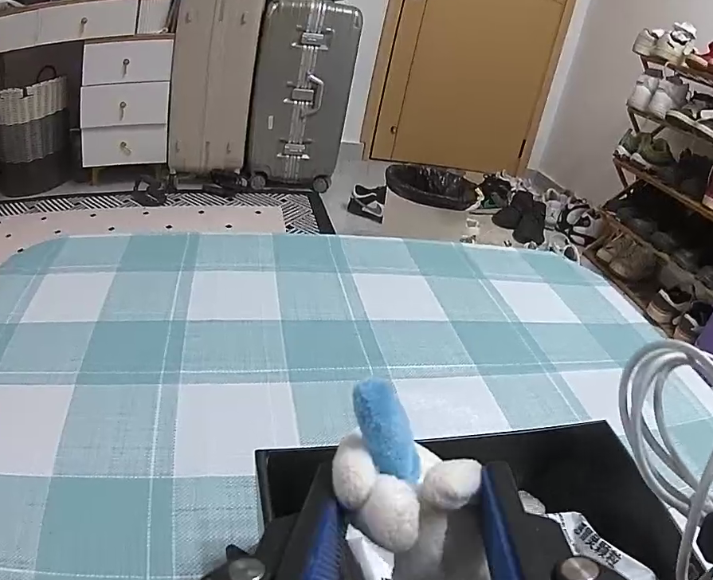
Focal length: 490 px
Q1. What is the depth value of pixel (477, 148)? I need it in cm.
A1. 246.0 centimetres

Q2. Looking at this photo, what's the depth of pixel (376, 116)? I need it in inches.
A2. 89.4 inches

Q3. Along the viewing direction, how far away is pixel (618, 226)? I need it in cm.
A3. 163.9 centimetres

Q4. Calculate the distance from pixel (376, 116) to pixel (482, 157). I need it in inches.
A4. 24.8 inches

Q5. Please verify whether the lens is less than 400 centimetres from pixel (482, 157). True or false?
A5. True

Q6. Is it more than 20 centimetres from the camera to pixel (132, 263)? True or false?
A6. True

